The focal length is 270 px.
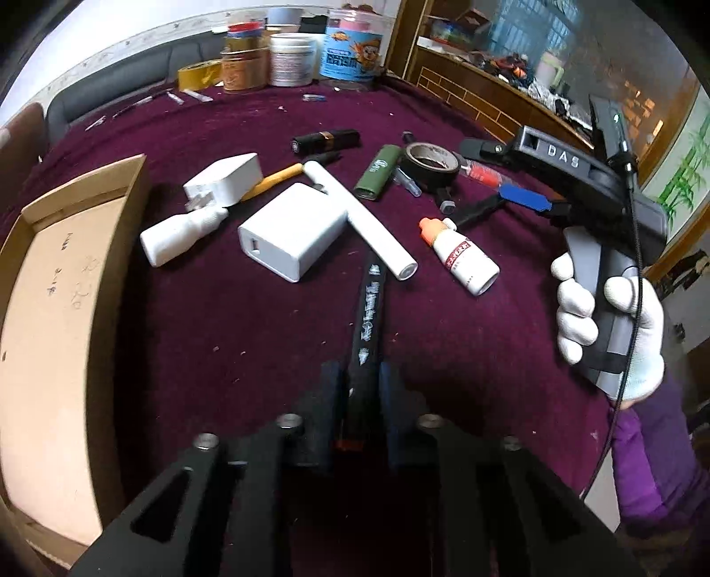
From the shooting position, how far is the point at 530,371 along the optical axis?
0.163 m

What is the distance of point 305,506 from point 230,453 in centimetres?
6.7

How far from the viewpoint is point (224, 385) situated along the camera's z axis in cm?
12.5

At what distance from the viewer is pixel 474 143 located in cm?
16.9

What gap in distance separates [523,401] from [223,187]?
0.251 m

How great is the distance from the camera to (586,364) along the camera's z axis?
138 mm

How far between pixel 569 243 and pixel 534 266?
7.3cm

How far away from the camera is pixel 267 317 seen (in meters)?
0.149

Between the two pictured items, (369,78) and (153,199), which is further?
(369,78)

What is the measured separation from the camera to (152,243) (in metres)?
0.133

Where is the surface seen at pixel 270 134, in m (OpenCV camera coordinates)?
(-0.097, -0.188, 0.256)

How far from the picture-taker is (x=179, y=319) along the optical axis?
0.136 meters

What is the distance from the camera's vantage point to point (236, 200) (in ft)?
0.569

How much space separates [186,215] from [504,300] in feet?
0.788

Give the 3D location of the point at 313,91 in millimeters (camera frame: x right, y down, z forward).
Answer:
(-71, -348, 354)

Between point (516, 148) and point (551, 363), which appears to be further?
point (551, 363)

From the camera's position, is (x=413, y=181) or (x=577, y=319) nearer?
(x=577, y=319)
